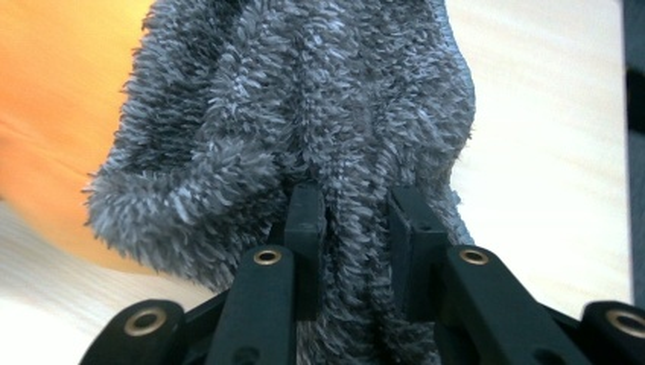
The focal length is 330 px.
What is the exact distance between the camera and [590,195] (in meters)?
0.222

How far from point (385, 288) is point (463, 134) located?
5.5cm

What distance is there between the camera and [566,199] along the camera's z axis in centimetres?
21.9

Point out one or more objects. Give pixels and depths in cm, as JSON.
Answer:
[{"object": "grey fuzzy cloth", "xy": [305, 114], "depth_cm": 9.7}]

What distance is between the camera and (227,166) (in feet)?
0.295

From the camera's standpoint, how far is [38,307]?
16.4 cm

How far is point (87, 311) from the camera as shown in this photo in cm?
16.6

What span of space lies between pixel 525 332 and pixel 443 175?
2.58 inches

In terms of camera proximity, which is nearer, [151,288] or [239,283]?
[239,283]

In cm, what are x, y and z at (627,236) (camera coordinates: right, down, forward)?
(19.4, 3.4, 20.8)

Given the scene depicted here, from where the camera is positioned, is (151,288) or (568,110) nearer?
(151,288)

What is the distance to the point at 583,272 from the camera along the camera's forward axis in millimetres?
194

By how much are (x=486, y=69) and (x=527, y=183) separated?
11.1 centimetres

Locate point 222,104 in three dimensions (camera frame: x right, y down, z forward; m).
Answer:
(-0.029, -0.023, 0.098)

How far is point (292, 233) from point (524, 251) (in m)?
0.181

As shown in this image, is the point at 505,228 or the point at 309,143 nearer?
the point at 309,143

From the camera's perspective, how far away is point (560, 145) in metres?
0.242

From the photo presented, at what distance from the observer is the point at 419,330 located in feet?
0.289
